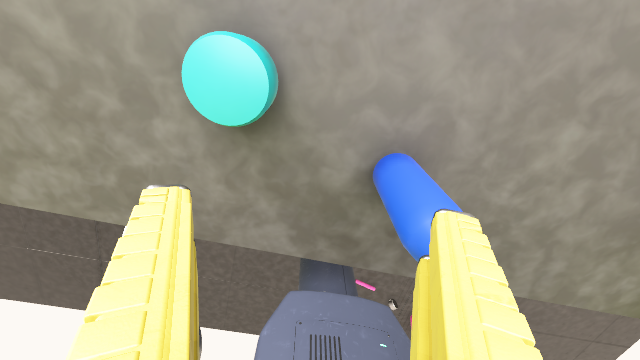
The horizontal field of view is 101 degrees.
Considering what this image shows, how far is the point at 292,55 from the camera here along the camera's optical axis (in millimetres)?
341

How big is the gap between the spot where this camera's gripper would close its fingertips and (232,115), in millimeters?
219

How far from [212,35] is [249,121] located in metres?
0.095

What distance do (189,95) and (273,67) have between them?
0.337ft

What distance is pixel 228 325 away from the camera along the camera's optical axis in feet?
7.069

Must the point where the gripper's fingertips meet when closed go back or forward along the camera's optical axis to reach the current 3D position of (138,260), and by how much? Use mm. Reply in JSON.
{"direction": "back", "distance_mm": 65}

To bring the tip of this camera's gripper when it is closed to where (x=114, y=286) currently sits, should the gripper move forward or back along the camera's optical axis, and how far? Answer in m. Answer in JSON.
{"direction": "back", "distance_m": 0.074}

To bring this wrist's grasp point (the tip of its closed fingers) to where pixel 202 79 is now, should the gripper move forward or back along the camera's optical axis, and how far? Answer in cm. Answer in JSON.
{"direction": "forward", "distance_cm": 14.7}

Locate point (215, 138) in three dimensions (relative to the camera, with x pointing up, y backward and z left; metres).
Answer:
(0.060, -0.386, 0.152)

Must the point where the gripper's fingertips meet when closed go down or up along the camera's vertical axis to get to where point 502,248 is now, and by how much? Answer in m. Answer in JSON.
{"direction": "down", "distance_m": 0.097}

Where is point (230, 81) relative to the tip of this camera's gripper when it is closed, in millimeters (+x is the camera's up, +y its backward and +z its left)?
(136, -147, 95)

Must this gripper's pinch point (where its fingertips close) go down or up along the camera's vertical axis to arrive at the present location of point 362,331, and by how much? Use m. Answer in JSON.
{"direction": "down", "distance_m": 0.244}

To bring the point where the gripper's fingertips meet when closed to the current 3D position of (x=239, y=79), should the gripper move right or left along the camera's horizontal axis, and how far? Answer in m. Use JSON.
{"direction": "left", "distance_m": 0.085}

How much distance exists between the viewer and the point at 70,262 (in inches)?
72.68

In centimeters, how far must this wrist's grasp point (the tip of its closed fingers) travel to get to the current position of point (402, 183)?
20.1

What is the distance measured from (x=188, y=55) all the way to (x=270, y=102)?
97 millimetres

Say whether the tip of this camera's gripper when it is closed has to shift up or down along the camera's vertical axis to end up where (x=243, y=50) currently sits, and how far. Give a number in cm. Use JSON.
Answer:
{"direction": "up", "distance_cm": 16.6}

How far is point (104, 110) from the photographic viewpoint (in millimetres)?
366

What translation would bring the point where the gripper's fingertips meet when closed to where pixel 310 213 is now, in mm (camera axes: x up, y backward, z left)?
(-28, -299, 12)

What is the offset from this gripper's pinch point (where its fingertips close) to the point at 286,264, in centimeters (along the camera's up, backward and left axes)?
(-57.5, -174.7, 23.5)
